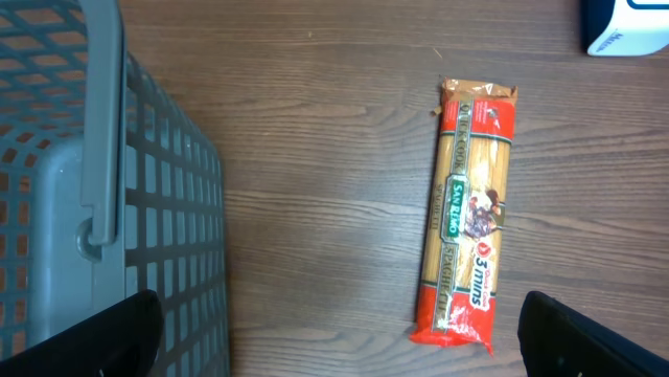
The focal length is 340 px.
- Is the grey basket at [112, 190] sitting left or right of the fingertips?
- Left
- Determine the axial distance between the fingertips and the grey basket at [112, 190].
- Roughly 7.8 cm
